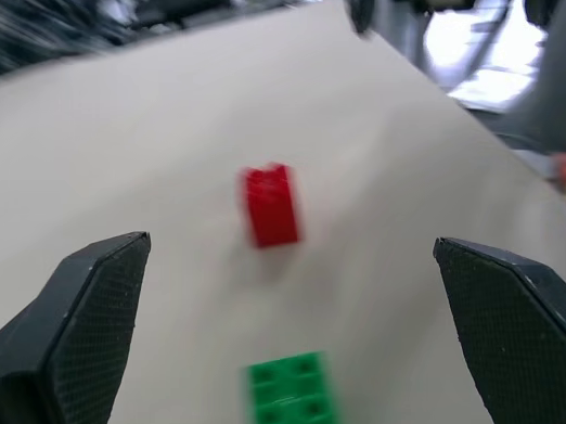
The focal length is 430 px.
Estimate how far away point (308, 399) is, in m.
0.151
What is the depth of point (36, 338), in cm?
6.0
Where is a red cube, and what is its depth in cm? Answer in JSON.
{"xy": [271, 206], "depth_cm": 25.7}
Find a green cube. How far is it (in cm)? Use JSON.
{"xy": [292, 415], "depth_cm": 14.9}
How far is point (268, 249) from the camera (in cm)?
27.5
